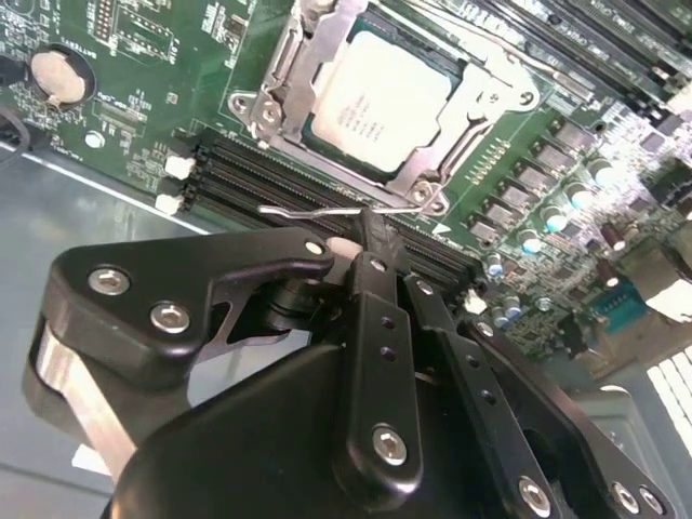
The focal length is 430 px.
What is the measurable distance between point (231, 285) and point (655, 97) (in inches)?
6.16

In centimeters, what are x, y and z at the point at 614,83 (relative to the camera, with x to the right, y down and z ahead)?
(9.7, -6.2, 15.2)

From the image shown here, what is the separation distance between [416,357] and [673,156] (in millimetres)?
146

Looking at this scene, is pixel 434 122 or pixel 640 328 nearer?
pixel 434 122

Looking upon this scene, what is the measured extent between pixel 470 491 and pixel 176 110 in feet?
0.562

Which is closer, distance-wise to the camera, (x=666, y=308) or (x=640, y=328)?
(x=666, y=308)

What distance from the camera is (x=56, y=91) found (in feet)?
0.555

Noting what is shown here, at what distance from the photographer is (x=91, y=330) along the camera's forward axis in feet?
0.213

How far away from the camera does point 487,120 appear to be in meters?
0.162

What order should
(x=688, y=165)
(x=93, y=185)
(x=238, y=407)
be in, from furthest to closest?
(x=93, y=185), (x=688, y=165), (x=238, y=407)

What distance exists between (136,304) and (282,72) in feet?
0.382

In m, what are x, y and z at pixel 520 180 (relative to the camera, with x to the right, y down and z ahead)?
(0.072, -0.032, 0.175)

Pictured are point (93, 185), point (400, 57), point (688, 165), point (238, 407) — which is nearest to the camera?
point (238, 407)

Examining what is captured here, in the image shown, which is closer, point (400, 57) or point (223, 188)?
point (400, 57)

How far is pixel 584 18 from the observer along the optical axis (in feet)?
0.462

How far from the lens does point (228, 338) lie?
10.1 centimetres

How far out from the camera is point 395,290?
0.377ft

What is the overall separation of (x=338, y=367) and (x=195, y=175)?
128 mm

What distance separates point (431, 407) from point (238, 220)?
148 mm

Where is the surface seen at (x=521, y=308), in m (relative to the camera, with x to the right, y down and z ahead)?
(0.097, 0.028, 0.232)

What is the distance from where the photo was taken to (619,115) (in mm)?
162

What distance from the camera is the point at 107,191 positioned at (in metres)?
0.196

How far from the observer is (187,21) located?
0.154 metres
